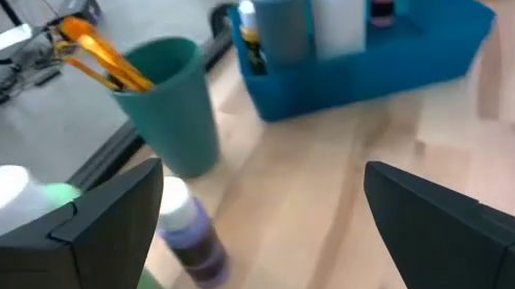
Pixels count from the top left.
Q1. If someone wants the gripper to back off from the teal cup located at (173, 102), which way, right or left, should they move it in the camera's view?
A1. right

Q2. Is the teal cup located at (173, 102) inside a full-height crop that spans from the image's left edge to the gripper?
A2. yes

